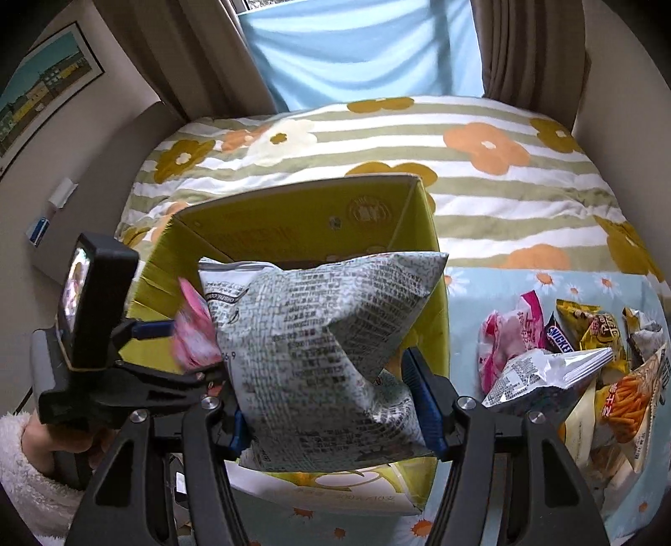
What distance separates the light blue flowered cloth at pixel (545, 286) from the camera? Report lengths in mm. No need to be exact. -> The light blue flowered cloth at pixel (545, 286) sits about 257 millimeters away.
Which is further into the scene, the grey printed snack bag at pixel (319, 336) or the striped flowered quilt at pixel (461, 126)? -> The farther one is the striped flowered quilt.
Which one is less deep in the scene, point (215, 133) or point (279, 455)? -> Point (279, 455), I think.
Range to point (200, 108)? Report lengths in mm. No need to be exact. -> It's roughly 1016 millimeters from the lens.
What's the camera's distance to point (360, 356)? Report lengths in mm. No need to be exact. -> About 83 millimeters from the camera.
